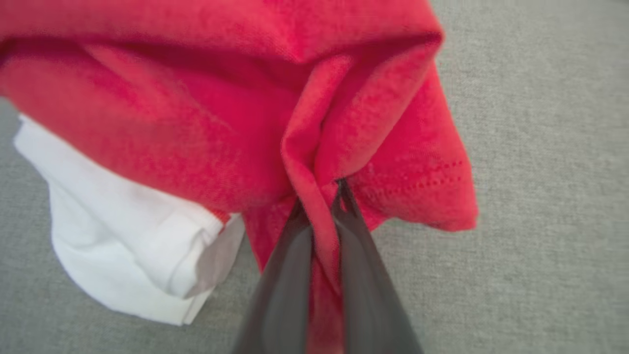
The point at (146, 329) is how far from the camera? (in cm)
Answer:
9.4 cm
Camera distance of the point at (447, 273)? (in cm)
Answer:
9.7 cm
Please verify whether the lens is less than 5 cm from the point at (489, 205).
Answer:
no
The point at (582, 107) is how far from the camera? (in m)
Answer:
0.121 m
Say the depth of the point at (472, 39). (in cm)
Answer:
13.5 cm
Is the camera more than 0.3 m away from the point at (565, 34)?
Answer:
no
